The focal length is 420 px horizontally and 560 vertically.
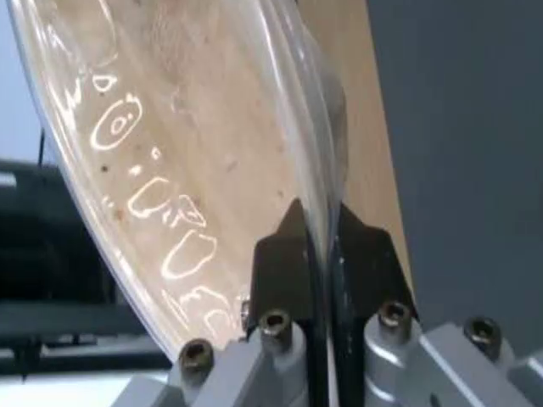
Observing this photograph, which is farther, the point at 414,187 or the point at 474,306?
the point at 414,187

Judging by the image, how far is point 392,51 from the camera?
560 millimetres

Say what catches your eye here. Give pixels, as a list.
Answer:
- bowl [153, 96]

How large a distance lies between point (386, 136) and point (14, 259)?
0.619 meters

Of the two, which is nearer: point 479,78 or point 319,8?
point 479,78

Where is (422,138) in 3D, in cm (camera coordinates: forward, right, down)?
(49.5, 18.4, -6.0)

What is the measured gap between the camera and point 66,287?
0.764 m

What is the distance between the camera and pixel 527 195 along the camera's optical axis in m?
0.355

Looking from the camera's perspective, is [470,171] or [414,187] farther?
[414,187]

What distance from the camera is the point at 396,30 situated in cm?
55.1

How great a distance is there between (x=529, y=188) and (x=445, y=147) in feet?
0.373

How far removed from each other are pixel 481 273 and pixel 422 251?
91 mm

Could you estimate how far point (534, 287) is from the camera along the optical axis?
1.137 ft

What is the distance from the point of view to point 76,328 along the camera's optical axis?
731 millimetres

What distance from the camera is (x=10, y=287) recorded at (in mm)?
740

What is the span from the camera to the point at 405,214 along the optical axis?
1.717 feet

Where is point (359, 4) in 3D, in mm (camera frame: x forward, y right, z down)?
(654, 143, -242)

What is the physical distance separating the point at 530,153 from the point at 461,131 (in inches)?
3.35
